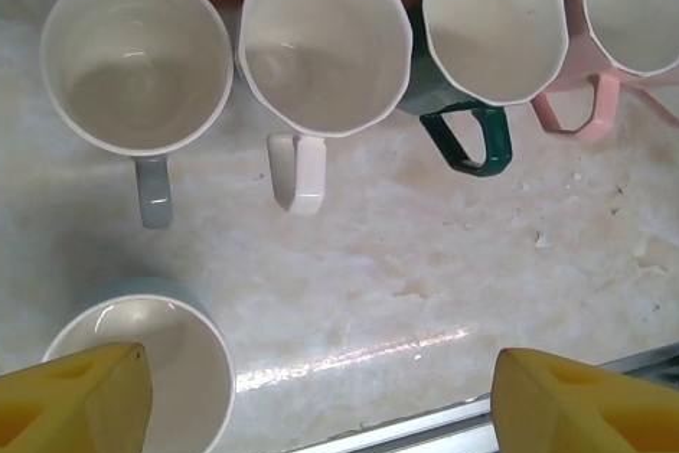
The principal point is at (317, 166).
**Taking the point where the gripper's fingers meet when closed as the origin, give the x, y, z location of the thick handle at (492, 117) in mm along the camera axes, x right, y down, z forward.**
[90, -59, 200]

